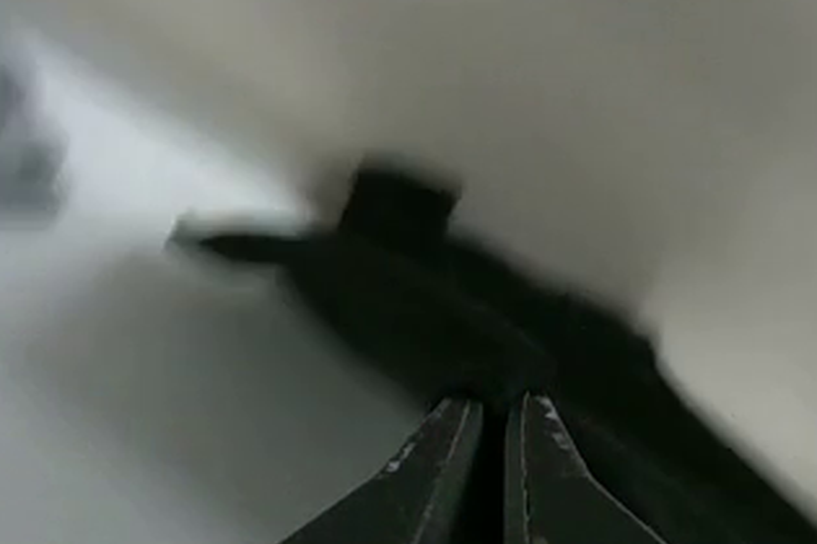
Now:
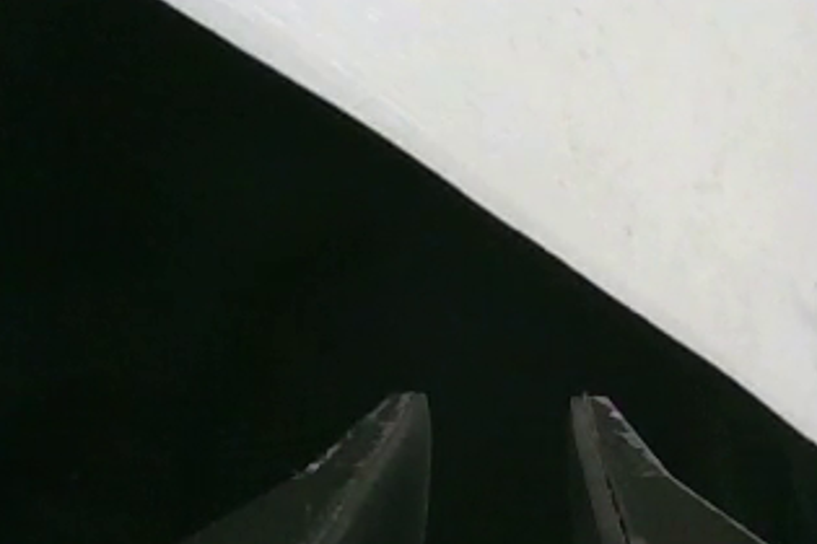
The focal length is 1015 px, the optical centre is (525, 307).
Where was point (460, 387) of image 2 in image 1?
out of view
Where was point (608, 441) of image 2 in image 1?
on the gripper
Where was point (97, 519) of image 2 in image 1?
out of view
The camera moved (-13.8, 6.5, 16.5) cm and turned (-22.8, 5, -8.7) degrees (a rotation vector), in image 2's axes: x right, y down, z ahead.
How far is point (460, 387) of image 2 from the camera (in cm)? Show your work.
In image 1: out of view, so can't triangulate
Depth ≈ 30.6 cm
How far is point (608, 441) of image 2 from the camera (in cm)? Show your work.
In image 1: it moves with the camera, so can't triangulate
Depth ≈ 11.9 cm
